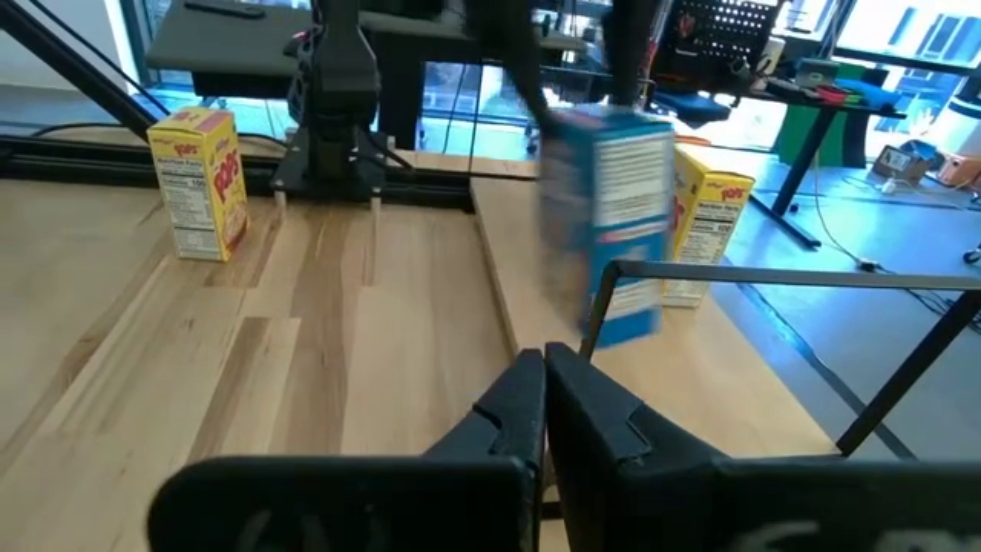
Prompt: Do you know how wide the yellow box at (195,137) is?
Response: The yellow box at (195,137): about 73 millimetres.

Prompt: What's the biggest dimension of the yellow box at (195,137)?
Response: Roughly 132 millimetres.

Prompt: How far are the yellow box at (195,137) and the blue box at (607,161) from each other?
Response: approx 347 millimetres

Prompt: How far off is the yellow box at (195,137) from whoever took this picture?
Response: It's roughly 397 millimetres from the lens.

